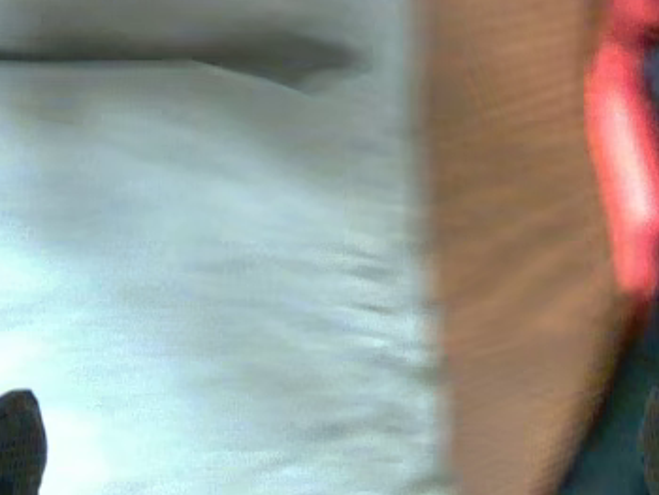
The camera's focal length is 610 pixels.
The TCP must translate sideways to align with the grey garment at pixel <85, 207>, by 3.1 in to the left.
In the gripper's forward direction, the gap from the tips to the grey garment at pixel <85, 207> measures 4.0 in.
